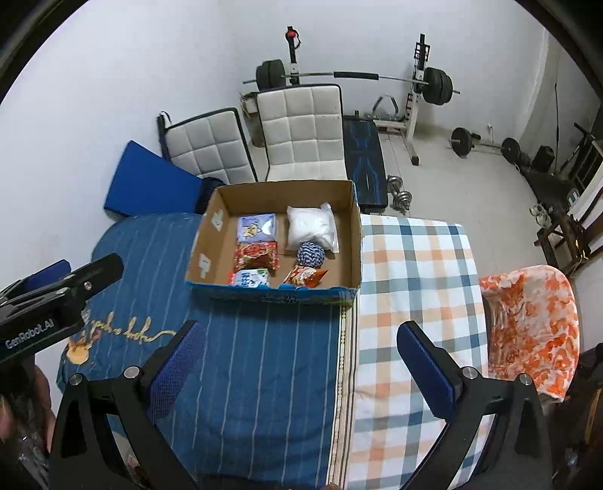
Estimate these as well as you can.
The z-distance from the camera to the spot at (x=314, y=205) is 56.4cm.
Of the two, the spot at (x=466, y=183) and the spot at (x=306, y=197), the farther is the spot at (x=466, y=183).
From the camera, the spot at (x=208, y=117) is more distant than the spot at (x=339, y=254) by 30.2cm.
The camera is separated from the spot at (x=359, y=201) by 138.6cm.
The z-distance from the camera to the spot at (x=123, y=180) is 65.5cm.
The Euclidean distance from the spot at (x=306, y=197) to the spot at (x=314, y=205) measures 3.2cm.
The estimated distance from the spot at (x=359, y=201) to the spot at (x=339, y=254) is 96.8cm.
